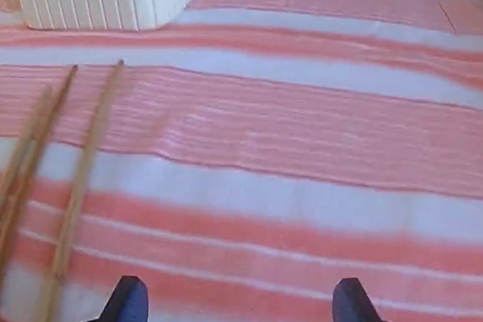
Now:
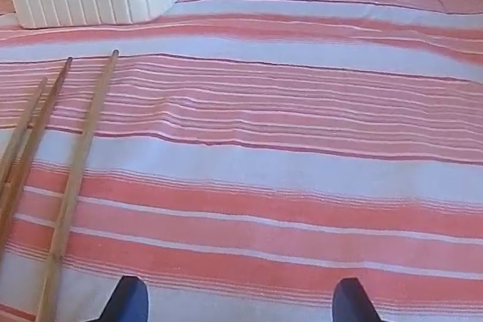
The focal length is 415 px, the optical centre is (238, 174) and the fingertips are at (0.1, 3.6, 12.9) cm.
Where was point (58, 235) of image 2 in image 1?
[61, 253]
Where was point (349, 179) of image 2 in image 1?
[348, 210]
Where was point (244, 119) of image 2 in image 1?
[247, 141]
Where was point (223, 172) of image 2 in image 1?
[224, 197]
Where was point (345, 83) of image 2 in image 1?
[349, 106]
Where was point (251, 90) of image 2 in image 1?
[255, 110]
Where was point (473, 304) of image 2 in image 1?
out of view
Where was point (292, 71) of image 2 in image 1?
[297, 91]
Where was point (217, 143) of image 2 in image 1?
[219, 166]
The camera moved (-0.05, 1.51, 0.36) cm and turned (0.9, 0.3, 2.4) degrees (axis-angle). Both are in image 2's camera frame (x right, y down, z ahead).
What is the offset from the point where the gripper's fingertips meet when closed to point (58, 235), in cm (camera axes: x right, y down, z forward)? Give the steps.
In image 1: (61, 253)
Lens distortion: too large to triangulate
Depth ≈ 16.7 cm
Right of the camera ≈ -7.8 cm
Down from the camera ≈ 2.7 cm
Offset = (right, down, depth) - fingertips = (-7.8, 2.7, 16.7) - (0.1, 3.6, 12.9) = (-7.9, -0.9, 3.8) cm
Between the fingers? no
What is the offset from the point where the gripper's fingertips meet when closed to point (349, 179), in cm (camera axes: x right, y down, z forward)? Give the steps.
In image 1: (348, 210)
Lens distortion: small
Without the rotation = (348, 210) rotated by (-0.9, -0.3, -2.4) degrees = (347, 212)
Disparity in y = 212 - 179 = 33 px
Pixels from centre = 212 - 174 = 38 px
Depth = (focal length * move down - pixels from centre * move ahead) / disparity = (415 * 1.51 - 38 * 0.36) / 33 = (626.65 - 13.68) / 33 = 612.97 / 33 = 18.6 cm
Right of the camera = (x - centre x) * depth / focal length = (349 - 238) * 18.6 / 415 = 5.0 cm
Down from the camera = (y - centre y) * depth / focal length = (179 - 174) * 18.6 / 415 = 0.2 cm
Offset = (right, down, depth) - fingertips = (5.0, 0.2, 18.6) - (0.1, 3.6, 12.9) = (4.9, -3.4, 5.7) cm
Between the fingers? no
